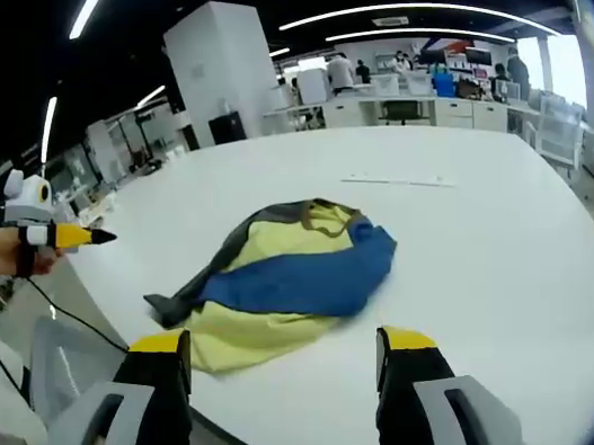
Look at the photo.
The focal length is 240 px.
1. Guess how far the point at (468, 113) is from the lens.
162.3 centimeters
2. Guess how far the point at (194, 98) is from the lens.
283.9 centimeters
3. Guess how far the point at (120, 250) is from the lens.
58.0 centimeters
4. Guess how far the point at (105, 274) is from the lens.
48.4 centimeters
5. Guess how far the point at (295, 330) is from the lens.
25.6 centimeters
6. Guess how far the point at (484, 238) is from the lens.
31.5 centimeters
